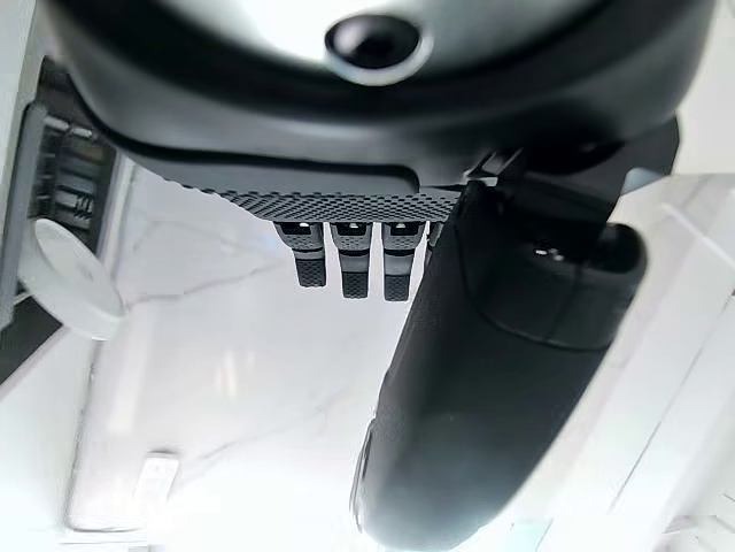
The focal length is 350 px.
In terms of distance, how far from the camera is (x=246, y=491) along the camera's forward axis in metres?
0.991

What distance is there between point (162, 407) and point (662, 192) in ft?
4.953

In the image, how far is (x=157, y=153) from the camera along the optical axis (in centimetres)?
6.0

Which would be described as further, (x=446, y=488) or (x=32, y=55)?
(x=32, y=55)

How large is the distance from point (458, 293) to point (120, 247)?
81.4cm

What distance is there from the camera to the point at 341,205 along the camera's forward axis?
3.49 inches

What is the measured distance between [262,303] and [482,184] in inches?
32.80

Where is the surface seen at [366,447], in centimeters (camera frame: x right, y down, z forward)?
(-0.4, 4.2, 9.2)

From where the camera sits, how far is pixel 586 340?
0.057 metres

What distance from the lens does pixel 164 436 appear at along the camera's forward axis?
0.835 metres

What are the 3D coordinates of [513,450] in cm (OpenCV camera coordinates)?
(2.5, 3.1, 6.8)

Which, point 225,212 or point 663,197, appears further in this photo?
point 663,197

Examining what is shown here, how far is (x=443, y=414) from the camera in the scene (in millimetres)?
68

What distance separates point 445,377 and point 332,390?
3.255ft

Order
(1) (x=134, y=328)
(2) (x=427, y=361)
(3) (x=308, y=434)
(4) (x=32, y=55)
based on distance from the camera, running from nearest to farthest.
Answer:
(2) (x=427, y=361) < (4) (x=32, y=55) < (1) (x=134, y=328) < (3) (x=308, y=434)

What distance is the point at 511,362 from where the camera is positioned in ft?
0.199

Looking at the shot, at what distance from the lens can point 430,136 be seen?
2.12 inches

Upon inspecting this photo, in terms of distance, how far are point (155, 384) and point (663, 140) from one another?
3.133 feet

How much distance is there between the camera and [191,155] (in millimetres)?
61

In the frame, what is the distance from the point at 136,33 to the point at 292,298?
0.841 metres

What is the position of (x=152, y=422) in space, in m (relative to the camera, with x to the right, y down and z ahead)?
(-0.541, 0.309, 0.813)

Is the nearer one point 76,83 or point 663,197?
point 76,83

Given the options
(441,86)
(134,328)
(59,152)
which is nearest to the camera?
(441,86)
